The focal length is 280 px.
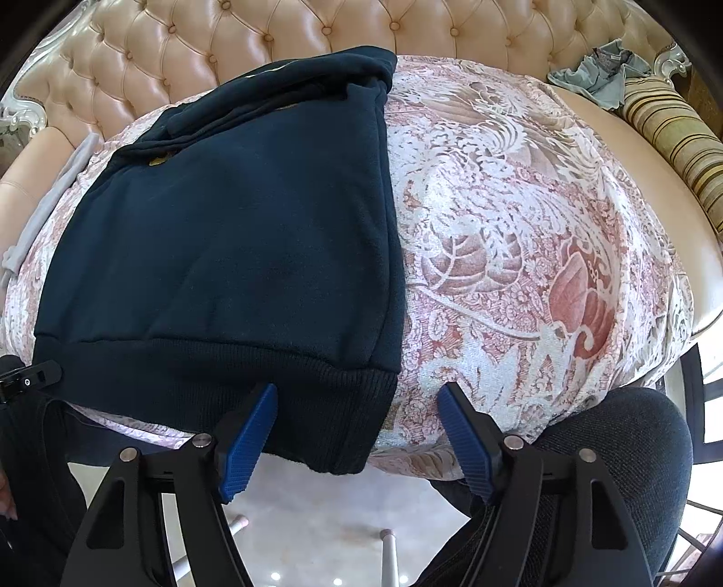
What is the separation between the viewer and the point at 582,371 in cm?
10.9

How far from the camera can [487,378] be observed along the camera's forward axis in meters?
0.115

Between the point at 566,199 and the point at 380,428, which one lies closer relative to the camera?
the point at 380,428

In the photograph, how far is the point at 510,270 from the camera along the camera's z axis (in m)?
0.125

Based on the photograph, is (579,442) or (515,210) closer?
(579,442)

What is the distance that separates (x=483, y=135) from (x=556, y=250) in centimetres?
11.2

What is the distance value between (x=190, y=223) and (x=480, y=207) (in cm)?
17.1

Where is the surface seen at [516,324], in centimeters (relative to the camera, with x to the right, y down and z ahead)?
(7.6, 0.7, 11.9)

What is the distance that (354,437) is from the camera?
107mm

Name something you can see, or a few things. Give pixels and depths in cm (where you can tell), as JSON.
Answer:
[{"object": "cover", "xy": [519, 253], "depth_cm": 12.8}, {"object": "crumpled grey-blue garment", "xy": [597, 72]}, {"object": "striped bolster", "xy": [678, 135]}, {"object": "grey cloth", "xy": [50, 198]}, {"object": "sweatshirt", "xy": [226, 234], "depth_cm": 13.6}]

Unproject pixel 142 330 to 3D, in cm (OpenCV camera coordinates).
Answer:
(-12.2, 1.1, 12.3)

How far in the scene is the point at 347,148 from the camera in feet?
0.464

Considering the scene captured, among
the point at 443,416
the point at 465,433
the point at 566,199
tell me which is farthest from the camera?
the point at 566,199

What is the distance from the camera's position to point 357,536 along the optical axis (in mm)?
485

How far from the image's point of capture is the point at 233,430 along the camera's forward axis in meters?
0.079

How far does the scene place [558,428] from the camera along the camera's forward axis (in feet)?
0.357

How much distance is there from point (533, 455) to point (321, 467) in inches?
3.38

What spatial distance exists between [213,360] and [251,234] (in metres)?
0.066
